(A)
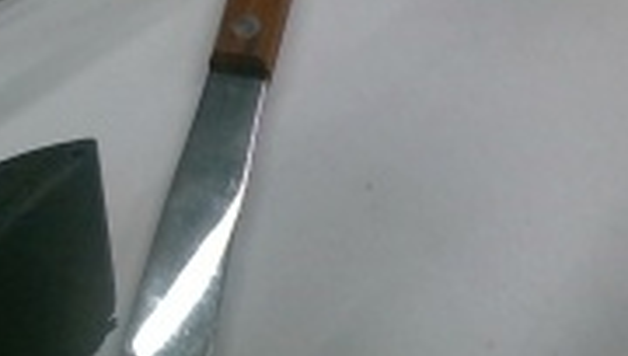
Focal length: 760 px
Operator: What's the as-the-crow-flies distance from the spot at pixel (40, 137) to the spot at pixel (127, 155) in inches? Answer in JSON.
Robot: {"result_in": 0.7}
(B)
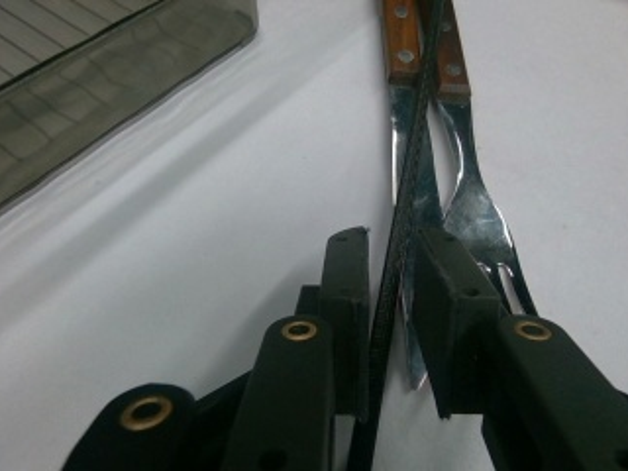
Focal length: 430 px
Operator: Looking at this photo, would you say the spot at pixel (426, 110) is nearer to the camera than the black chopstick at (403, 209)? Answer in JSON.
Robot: {"result": false}
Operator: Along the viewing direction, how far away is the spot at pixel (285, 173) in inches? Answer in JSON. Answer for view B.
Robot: {"result_in": 5.6}
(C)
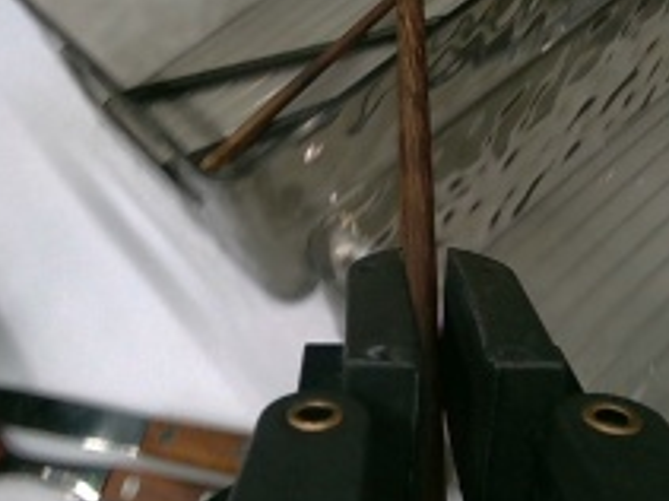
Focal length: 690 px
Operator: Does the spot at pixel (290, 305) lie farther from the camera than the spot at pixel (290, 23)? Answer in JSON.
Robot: {"result": false}
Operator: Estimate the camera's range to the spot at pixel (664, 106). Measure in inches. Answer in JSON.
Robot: {"result_in": 10.6}
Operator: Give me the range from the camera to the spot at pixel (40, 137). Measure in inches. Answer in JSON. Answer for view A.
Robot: {"result_in": 6.5}
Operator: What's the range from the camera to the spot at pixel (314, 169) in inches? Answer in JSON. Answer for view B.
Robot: {"result_in": 5.6}
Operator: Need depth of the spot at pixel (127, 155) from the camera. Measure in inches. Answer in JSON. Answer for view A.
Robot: {"result_in": 6.4}
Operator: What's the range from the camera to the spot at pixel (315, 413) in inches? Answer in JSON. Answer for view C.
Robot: {"result_in": 2.8}
